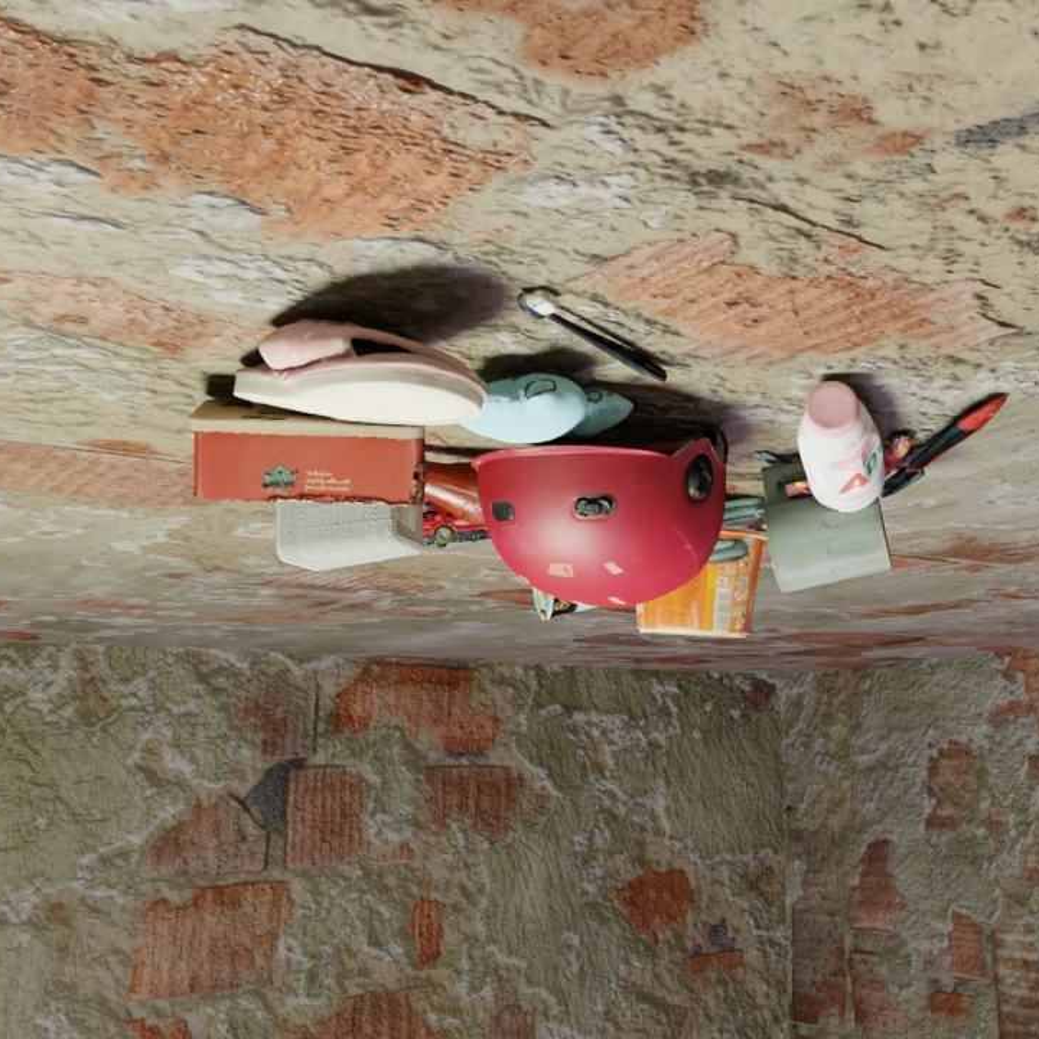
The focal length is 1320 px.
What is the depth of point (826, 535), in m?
1.165
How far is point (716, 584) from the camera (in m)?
1.374
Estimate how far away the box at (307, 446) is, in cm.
100.9
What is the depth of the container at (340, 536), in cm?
126.0
